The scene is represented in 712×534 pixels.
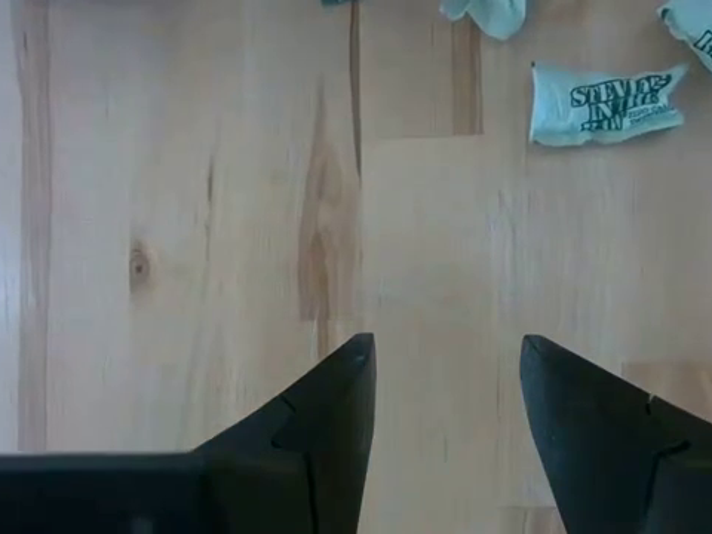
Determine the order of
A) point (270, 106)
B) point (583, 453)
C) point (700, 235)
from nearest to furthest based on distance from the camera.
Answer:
point (583, 453), point (700, 235), point (270, 106)

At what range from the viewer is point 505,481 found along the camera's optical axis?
0.157 metres

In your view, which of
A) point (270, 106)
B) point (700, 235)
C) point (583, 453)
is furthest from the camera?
point (270, 106)

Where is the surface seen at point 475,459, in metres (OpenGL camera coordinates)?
(0.041, -0.065, -0.159)

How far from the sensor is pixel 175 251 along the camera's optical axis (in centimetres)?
18.4

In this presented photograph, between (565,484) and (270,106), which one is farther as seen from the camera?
(270,106)

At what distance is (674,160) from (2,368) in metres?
0.255

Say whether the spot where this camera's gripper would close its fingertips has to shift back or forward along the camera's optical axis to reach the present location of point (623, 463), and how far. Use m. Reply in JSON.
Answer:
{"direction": "back", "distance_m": 0.046}

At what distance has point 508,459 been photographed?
0.515 feet

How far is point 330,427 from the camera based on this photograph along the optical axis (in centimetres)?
6.5

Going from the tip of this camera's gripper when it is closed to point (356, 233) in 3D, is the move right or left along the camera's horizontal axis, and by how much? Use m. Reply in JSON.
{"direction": "left", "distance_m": 0.021}

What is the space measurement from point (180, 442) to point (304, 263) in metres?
0.079

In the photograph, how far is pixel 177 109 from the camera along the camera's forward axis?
0.612 feet

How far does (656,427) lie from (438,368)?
10.5 cm

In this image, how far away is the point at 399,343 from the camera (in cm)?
16.6

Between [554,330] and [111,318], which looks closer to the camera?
[554,330]

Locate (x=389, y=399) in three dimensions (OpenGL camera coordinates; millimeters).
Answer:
(12, -46, -166)

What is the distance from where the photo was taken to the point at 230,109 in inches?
7.19

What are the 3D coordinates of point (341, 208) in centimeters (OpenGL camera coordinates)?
(-0.5, 2.1, -17.3)

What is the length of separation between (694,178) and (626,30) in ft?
0.185

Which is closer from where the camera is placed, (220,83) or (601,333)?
(601,333)

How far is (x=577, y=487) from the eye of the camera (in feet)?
0.245

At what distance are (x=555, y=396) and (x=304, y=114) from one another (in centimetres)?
13.4

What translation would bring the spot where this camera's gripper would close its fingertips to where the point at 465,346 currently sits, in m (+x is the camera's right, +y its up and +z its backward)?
(0.016, -0.007, -0.054)

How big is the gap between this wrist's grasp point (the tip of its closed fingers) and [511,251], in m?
0.067

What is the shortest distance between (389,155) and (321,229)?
36 millimetres

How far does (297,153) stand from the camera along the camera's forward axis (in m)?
0.177
